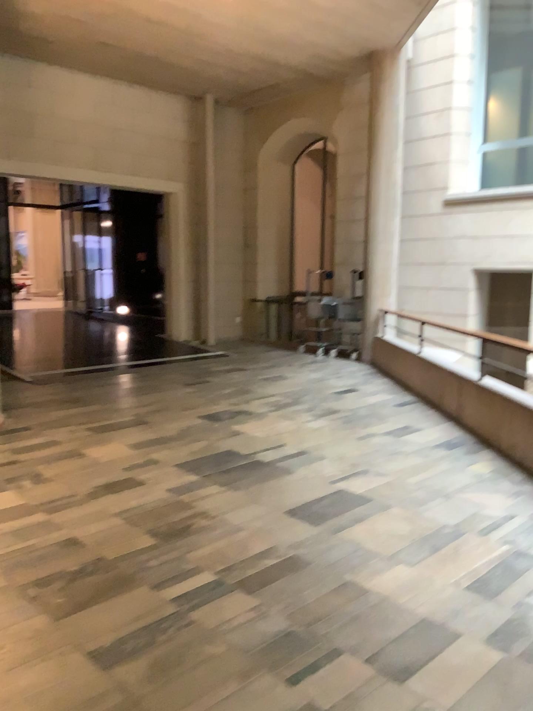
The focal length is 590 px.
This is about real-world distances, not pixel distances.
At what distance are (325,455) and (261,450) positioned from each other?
53 centimetres

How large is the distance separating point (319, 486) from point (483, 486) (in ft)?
3.82

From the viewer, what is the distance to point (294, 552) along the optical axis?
321 cm

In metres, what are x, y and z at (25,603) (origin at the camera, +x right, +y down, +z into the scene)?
(-1.11, 1.14, 2.70)

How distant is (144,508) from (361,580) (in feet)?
4.93

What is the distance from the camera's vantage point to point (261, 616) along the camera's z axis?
261 cm

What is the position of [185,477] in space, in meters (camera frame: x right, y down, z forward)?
(-0.59, 0.90, 4.28)

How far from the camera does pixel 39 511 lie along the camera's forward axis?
3.69 metres

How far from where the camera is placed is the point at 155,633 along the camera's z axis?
248 centimetres

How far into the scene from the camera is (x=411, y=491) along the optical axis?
4.08 metres

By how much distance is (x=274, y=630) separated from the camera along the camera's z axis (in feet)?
8.23

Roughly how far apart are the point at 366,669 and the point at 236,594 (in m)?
0.75

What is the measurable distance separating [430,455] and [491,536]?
4.71 feet

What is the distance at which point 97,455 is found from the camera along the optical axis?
15.4ft

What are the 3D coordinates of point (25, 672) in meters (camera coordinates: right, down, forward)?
(-0.92, 1.21, 2.25)

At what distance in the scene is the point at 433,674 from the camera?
224cm

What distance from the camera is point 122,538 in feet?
11.0
